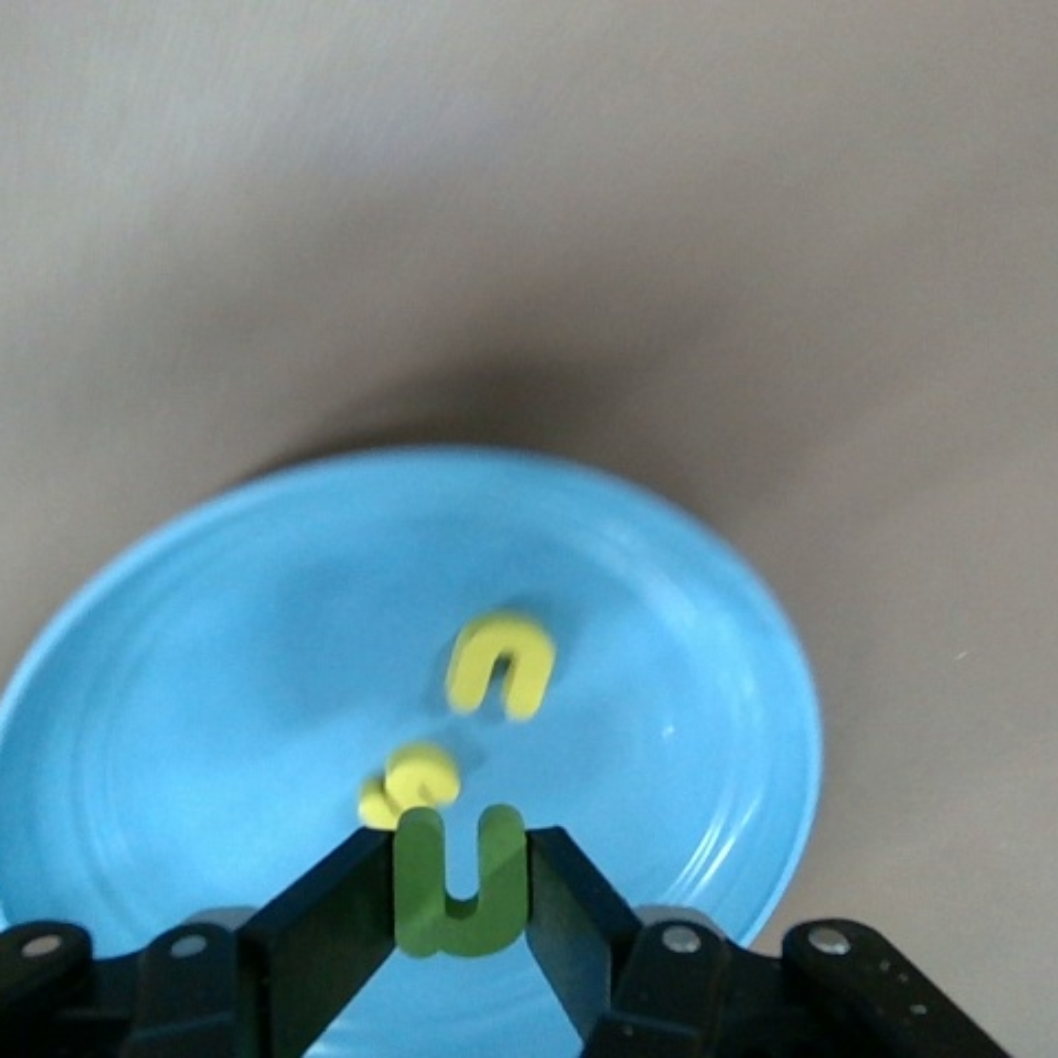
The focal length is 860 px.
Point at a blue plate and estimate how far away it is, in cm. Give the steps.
Position in the image: (190, 728)
Edge pixels: (0, 705), (811, 691)
Apparent size = √((811 − 0)² + (705 − 691)²) = 811 px
Physical size ≈ 17.8 cm
Depth = focal length × physical size ÷ apparent size = 860 × 17.8 ÷ 811 = 18.9 cm
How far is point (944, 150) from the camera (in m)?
0.189
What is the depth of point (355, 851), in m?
0.144
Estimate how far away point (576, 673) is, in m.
0.217
